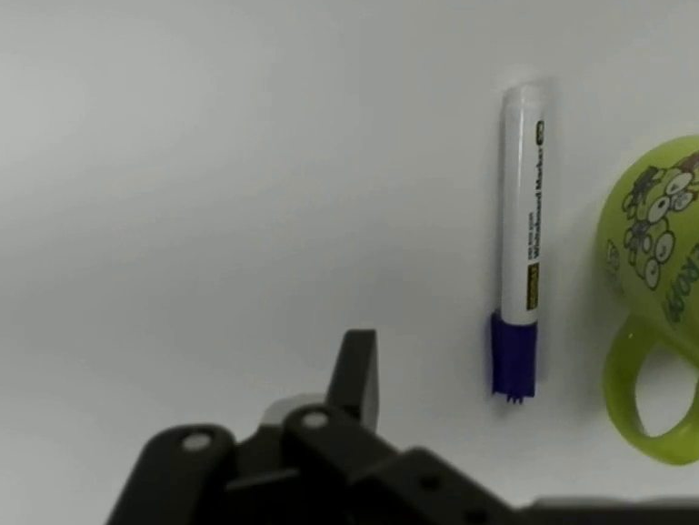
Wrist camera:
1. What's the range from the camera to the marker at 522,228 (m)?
0.258 m.
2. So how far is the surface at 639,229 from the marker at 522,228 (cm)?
Somewhere around 4.4 cm.
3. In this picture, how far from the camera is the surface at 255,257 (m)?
I'd say 0.272 m.
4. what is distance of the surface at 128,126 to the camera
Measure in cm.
Close to 25.5 cm.
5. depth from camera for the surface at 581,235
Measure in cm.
About 27.4 cm from the camera.
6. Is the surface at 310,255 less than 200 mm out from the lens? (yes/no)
no
